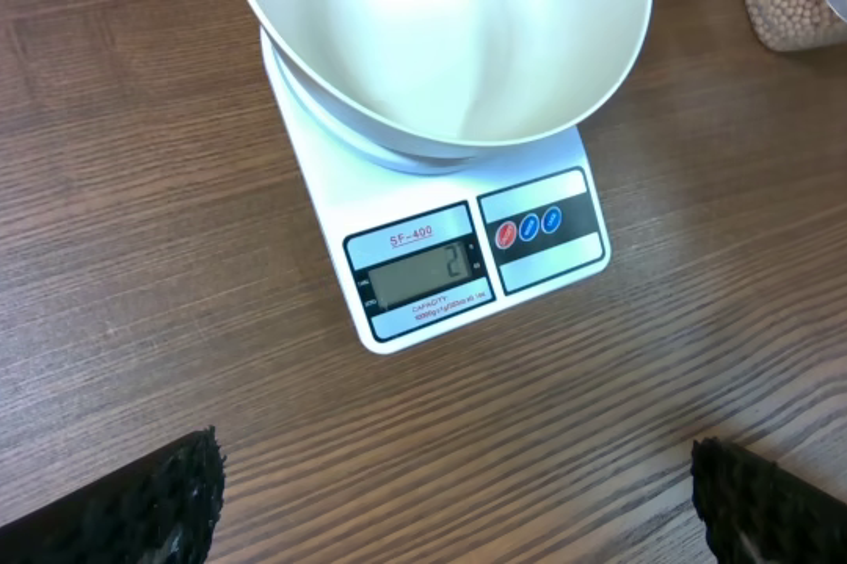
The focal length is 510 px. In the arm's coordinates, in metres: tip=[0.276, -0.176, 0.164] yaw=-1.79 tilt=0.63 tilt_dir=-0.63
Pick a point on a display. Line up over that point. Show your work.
Display: pixel (422, 273)
Going straight down, the gripper lands at: (372, 383)
Error right in the image ≈ 0.021 m
Error up in the image ≈ 0.057 m
Image right, in the arm's axes = (cos(yaw), sin(yaw)) = (cos(-1.79), sin(-1.79)) = (-0.217, -0.976)
Image up, in the arm's axes = (-sin(yaw), cos(yaw)) = (0.976, -0.217)
Move = error right · image right + error up · image up = 0.021 · (-0.217, -0.976) + 0.057 · (0.976, -0.217) = (0.051, -0.033) m
Goal = tip + move = (0.276, -0.176) + (0.051, -0.033) = (0.327, -0.209) m
Length of the move = √(0.051² + (-0.033)²) = 0.061 m
Lined up before moving (within 0.02 m)? 0.061 ≥ 0.02, so no
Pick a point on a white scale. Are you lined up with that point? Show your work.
White scale: pixel (454, 243)
Going straight down, the gripper lands at: (372, 383)
Error right in the image ≈ 0.037 m
Error up in the image ≈ 0.073 m
Image right, in the arm's axes = (cos(yaw), sin(yaw)) = (cos(-1.79), sin(-1.79)) = (-0.217, -0.976)
Image up, in the arm's axes = (-sin(yaw), cos(yaw)) = (0.976, -0.217)
Move = error right · image right + error up · image up = 0.037 · (-0.217, -0.976) + 0.073 · (0.976, -0.217) = (0.063, -0.052) m
Goal = tip + move = (0.276, -0.176) + (0.063, -0.052) = (0.339, -0.228) m
Length of the move = √(0.063² + (-0.052)²) = 0.082 m
Lined up (within 0.02 m)? 0.082 ≥ 0.02, so no
